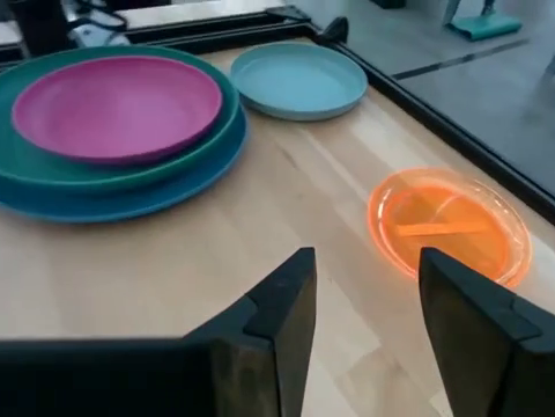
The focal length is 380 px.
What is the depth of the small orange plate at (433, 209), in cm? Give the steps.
Physical span ≈ 16.2 cm
Opposite edges: (368, 216), (528, 233)
Apparent span = sqrt((528 - 368)^2 + (233 - 216)^2) = 161 px
Distance from the camera = focal length * physical span / apparent span = 380 * 16.2 / 161 = 38.2 cm
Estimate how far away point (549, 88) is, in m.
2.774
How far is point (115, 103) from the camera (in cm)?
39.5
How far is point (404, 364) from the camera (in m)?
0.271
